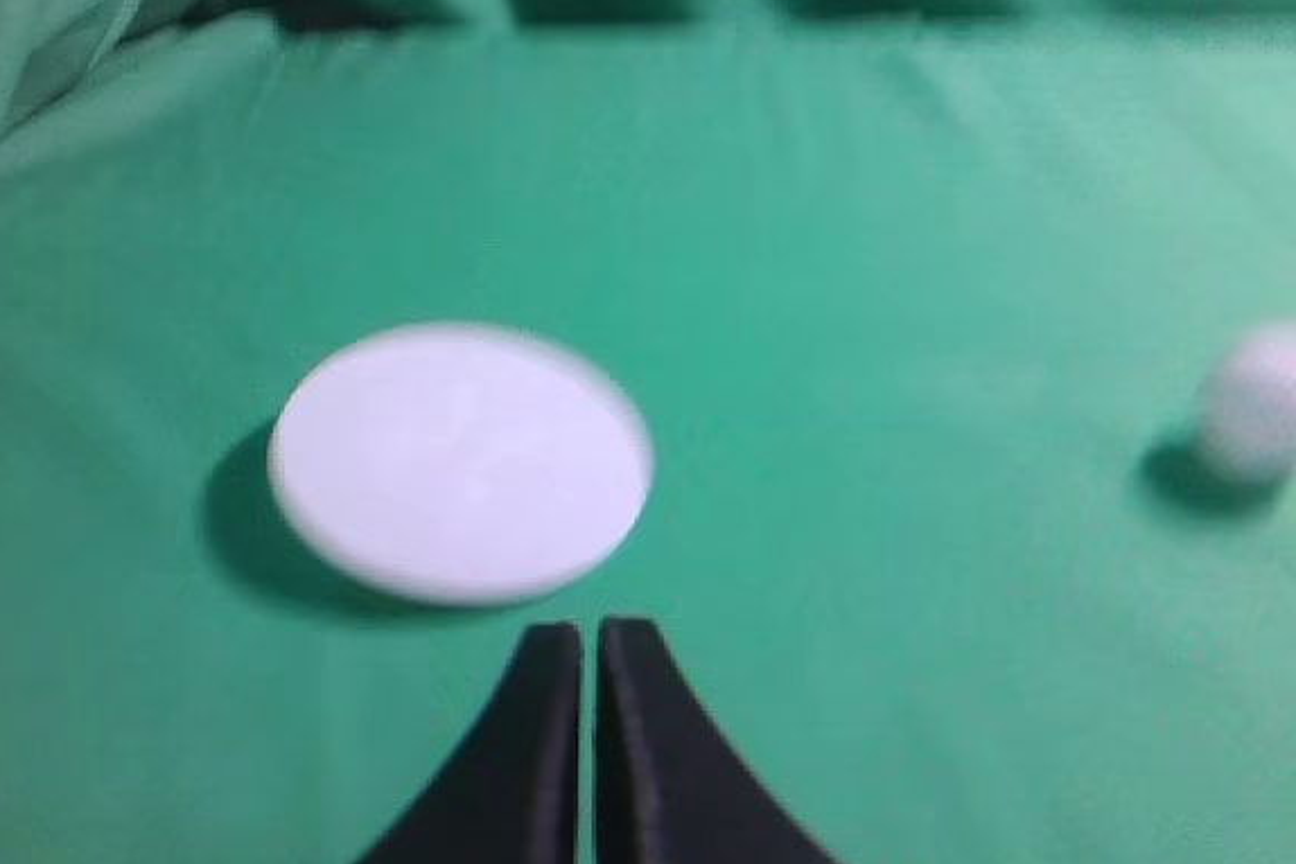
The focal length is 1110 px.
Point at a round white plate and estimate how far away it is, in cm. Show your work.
Pixel: (461, 463)
Edge pixels: (269, 464), (651, 464)
Apparent size = 651 - 269 = 382 px
Real size ≈ 11.7 cm
Distance = focal length · real size / apparent size = 1110 · 11.7 / 382 = 34.0 cm
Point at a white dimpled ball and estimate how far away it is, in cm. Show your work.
Pixel: (1247, 418)
Edge pixels: (1247, 337), (1247, 483)
Apparent size = 483 - 337 = 146 px
Real size ≈ 4.7 cm
Distance = focal length · real size / apparent size = 1110 · 4.7 / 146 = 35.7 cm
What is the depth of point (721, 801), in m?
0.082
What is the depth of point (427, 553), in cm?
31.3
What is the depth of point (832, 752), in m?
0.270
